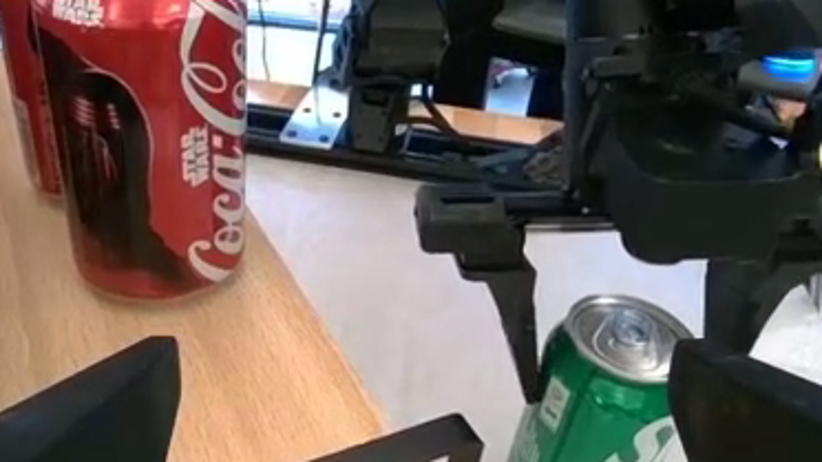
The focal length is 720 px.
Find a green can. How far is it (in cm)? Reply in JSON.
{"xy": [597, 429], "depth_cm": 30.3}
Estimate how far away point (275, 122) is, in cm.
69.5
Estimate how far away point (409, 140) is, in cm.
67.5
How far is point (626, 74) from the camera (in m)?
0.247
